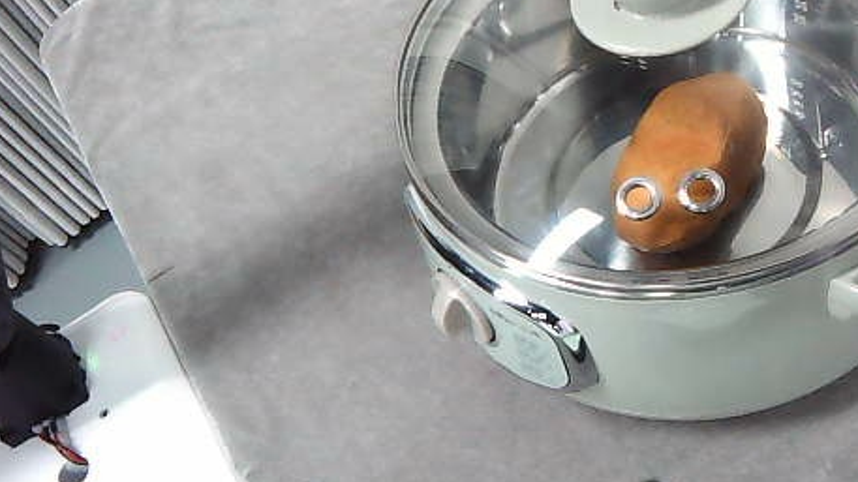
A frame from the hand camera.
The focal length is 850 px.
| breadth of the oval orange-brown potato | 0.06 m. |
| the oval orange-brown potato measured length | 0.09 m. |
